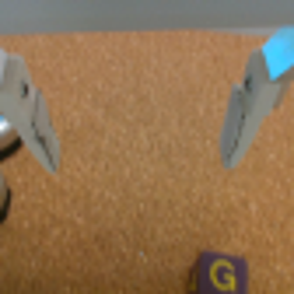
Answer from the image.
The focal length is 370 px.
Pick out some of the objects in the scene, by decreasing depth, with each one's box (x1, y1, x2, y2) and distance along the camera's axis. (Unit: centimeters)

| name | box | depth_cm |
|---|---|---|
| silver metal can | [0, 116, 18, 150] | 33.0 |
| purple letter block | [189, 252, 248, 294] | 26.5 |

